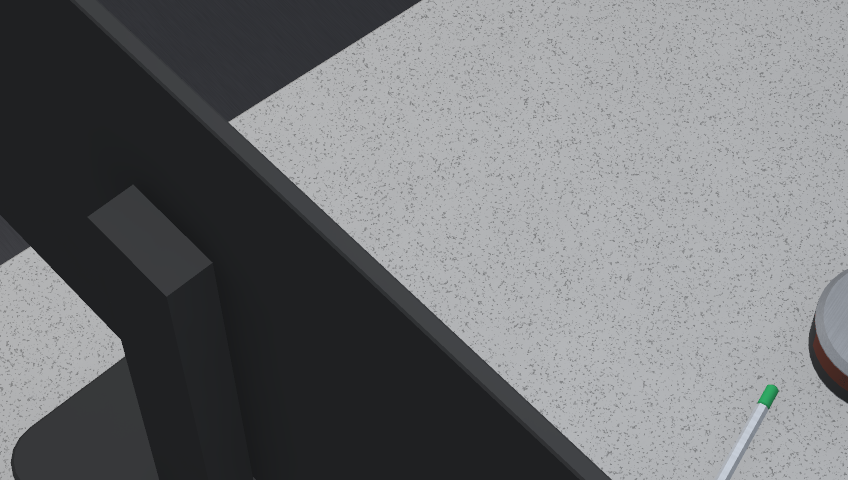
From the viewpoint of this photo, point [828, 326] is 113.5 cm away.
From the viewpoint of this photo, point [760, 398] is 114.4 cm away.
From the viewpoint of this photo, point [44, 268] is 120.4 cm away.
